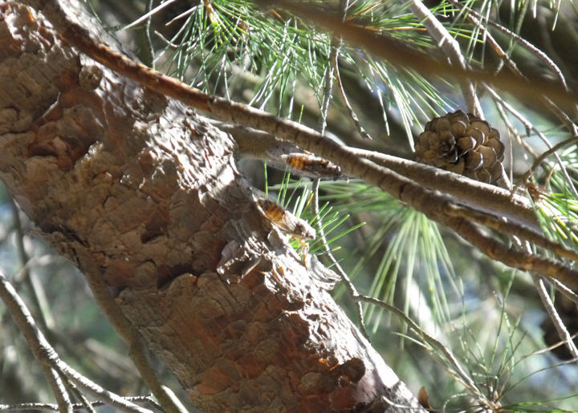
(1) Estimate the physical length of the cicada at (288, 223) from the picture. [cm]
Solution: 4cm
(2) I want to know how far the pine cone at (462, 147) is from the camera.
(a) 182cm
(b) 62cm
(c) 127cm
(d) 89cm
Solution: (b) 62cm
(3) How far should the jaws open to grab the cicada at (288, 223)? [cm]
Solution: 1cm
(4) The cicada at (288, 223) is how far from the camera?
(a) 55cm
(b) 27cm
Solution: (a) 55cm
